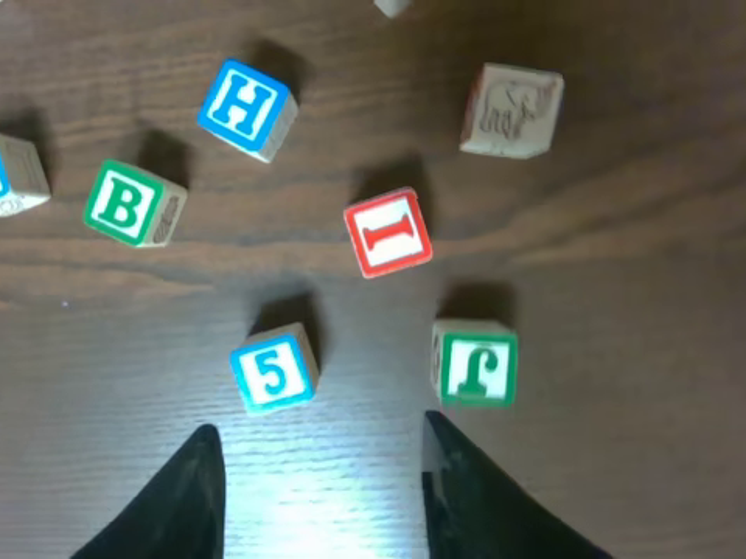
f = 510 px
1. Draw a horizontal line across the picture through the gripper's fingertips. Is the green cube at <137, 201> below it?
nope
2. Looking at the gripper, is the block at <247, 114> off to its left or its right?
left
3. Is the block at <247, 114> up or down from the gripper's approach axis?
up
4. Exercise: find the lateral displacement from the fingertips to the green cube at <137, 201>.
73 mm left
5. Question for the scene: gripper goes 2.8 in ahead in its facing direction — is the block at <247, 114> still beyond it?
yep
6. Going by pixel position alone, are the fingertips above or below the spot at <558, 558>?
above
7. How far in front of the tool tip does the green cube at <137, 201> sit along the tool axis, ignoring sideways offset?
about 136 mm
